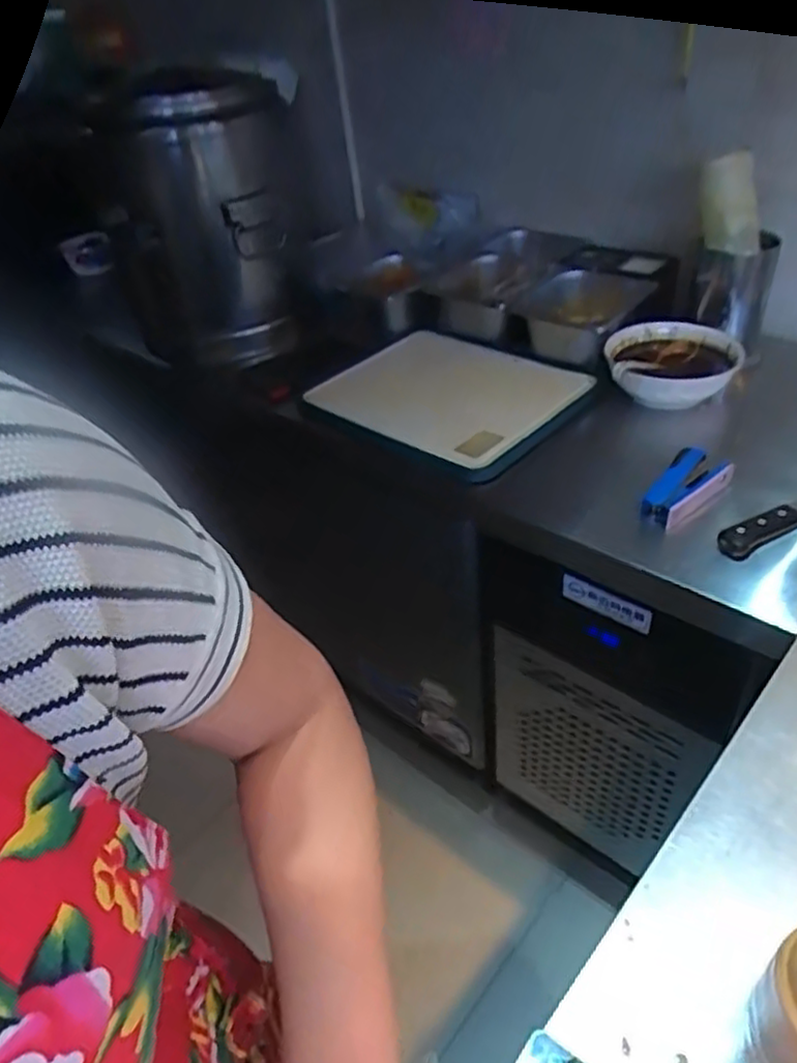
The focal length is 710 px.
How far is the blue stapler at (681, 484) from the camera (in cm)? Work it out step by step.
Endpoints: (725, 462), (667, 530)
True span ≈ 10.1 cm
Span in pixels = sqrt((725 - 667)^2 + (530 - 462)^2) = 89 px
Distance = focal length * true span / span in pixels = 710 * 10.1 / 89 = 80.6 cm
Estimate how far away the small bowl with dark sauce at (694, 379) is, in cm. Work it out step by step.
Endpoints: (604, 357), (744, 357)
True span ≈ 19.7 cm
Span in pixels = 744 - 604 = 140 px
Distance = focal length * true span / span in pixels = 710 * 19.7 / 140 = 99.9 cm
